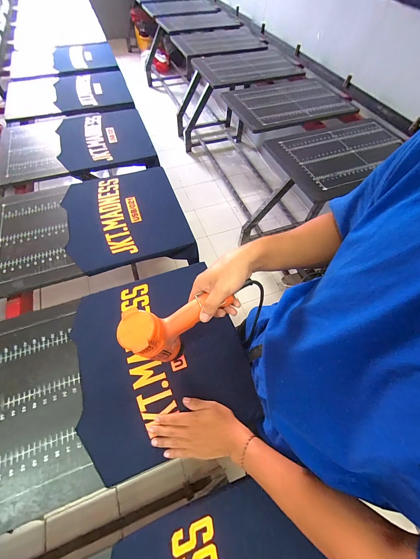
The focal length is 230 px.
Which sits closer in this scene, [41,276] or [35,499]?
[35,499]

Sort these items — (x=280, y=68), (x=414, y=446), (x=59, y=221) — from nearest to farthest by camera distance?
(x=414, y=446) → (x=59, y=221) → (x=280, y=68)

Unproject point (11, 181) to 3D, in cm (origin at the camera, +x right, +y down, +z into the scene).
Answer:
(-76.6, -38.2, 83.7)

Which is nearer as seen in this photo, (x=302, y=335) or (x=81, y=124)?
(x=302, y=335)

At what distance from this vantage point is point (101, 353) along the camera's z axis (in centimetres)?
53.9

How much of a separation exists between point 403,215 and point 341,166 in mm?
892

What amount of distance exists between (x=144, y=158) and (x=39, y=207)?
1.472ft

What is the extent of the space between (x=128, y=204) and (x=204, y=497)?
0.796 m

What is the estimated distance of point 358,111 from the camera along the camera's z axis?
1.188 metres

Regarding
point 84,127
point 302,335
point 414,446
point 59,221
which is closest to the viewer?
point 414,446

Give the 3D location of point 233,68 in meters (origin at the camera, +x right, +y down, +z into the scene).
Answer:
(0.143, -1.363, 1.441)

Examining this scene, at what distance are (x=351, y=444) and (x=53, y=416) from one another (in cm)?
52.7

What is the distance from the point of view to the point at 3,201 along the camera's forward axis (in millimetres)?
757

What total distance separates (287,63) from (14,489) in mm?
2217

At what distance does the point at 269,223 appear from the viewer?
81.10 inches

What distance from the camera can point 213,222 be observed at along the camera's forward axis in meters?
2.084

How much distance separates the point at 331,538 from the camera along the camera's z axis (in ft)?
0.956

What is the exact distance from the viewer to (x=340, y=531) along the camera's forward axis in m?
0.288

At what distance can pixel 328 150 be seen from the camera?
102.2cm

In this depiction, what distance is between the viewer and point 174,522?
41.9 centimetres

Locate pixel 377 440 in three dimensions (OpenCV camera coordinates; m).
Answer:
(0.154, 0.148, 0.231)

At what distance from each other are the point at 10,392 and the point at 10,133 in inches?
45.18

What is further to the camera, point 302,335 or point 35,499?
point 35,499
